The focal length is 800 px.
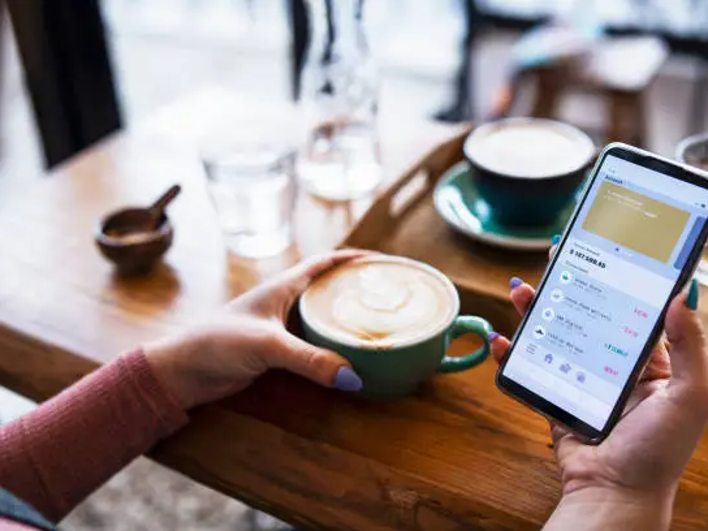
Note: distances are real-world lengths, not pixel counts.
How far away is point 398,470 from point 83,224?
588mm

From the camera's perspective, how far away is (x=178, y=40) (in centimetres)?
336

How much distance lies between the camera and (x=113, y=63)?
1826 mm

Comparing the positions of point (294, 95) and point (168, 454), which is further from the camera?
point (294, 95)

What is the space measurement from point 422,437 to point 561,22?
2.03m

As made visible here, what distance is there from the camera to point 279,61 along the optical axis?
3.13 metres

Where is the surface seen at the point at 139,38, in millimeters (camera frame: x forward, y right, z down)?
(3378, -899, -954)

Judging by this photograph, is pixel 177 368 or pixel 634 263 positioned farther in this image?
pixel 177 368

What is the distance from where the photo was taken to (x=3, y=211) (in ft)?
3.54

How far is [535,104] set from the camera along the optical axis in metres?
2.07

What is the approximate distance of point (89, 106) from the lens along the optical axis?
1786 millimetres

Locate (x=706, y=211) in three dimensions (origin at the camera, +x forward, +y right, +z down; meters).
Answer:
(0.59, 0.26, -0.04)

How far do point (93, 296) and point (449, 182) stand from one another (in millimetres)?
445

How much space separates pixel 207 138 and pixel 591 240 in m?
0.72

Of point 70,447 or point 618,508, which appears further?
point 70,447

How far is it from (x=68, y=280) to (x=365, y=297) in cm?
40

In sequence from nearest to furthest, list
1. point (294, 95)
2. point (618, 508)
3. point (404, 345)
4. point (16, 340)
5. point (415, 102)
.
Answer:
point (618, 508) < point (404, 345) < point (16, 340) < point (294, 95) < point (415, 102)

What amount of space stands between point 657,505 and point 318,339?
31 cm

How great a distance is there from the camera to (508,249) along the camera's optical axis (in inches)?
35.2

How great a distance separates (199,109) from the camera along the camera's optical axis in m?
1.35

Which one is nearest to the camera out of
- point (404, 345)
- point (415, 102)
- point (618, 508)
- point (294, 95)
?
point (618, 508)

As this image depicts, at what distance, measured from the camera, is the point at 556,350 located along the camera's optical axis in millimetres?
660

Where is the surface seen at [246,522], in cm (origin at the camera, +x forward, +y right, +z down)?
(137, -18, 44)
